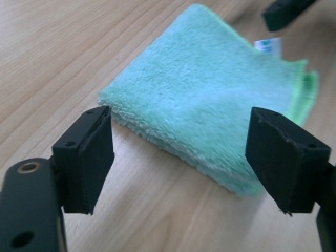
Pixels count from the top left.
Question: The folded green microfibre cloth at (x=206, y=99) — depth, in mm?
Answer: Roughly 166mm

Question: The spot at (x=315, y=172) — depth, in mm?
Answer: Roughly 76mm

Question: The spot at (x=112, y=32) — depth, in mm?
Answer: Roughly 204mm

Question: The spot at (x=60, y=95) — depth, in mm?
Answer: Roughly 169mm

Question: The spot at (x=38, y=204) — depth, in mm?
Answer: Roughly 58mm

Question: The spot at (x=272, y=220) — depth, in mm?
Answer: Roughly 154mm

